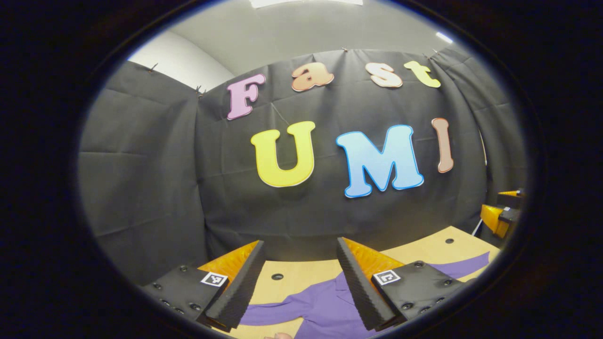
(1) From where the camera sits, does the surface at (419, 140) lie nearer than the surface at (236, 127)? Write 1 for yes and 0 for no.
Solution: 1
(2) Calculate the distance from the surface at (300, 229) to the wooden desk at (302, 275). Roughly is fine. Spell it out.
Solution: twenty-nine centimetres
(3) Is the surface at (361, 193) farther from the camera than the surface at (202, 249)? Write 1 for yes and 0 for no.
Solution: 0
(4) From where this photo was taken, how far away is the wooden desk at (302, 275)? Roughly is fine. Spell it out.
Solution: fifty-eight centimetres
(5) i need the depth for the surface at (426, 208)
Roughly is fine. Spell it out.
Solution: sixty centimetres
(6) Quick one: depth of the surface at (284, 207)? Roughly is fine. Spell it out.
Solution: seventy-nine centimetres
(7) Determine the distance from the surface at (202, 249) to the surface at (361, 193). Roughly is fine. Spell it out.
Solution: one hundred seventeen centimetres
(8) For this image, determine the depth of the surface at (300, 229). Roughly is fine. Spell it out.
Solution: seventy-five centimetres
